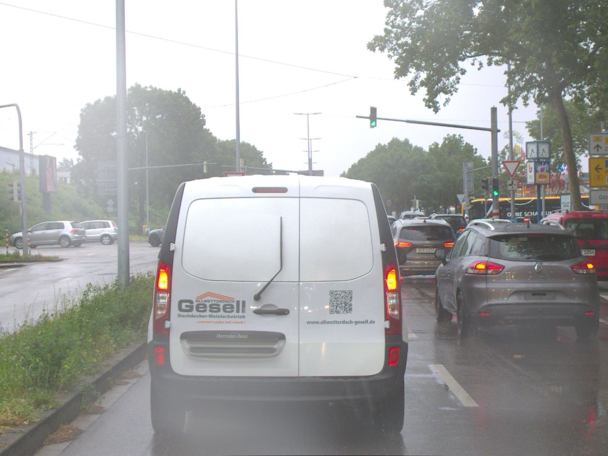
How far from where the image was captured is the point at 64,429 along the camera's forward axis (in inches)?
348

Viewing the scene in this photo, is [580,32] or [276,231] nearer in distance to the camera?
[276,231]

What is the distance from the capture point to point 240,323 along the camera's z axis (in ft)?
27.3

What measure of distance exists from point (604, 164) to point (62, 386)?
3279 cm

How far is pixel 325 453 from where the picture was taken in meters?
8.24

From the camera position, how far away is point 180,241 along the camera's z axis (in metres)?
8.47

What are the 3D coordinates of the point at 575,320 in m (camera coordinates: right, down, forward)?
(3.20, 1.08, 15.30)

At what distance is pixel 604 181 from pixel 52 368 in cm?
3299

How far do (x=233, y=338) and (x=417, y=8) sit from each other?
3777 cm

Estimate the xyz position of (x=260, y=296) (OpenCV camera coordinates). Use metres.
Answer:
(-0.28, 0.43, 8.26)

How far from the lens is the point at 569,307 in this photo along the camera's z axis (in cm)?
1525

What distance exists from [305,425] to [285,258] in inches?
41.8

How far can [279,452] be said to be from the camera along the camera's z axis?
8.25 m

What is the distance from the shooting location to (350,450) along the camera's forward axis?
839cm

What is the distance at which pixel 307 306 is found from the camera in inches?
326

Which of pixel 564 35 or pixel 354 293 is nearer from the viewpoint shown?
pixel 354 293

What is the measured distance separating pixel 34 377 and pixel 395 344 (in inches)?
111

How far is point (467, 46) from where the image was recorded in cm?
4507

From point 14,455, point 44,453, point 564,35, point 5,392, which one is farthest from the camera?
point 564,35

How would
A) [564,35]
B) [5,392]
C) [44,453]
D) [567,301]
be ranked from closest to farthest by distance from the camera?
1. [44,453]
2. [5,392]
3. [567,301]
4. [564,35]

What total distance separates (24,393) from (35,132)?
4416cm

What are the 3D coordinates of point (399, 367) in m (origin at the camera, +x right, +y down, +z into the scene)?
(0.60, 0.87, 8.15)

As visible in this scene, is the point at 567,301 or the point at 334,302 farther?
the point at 567,301
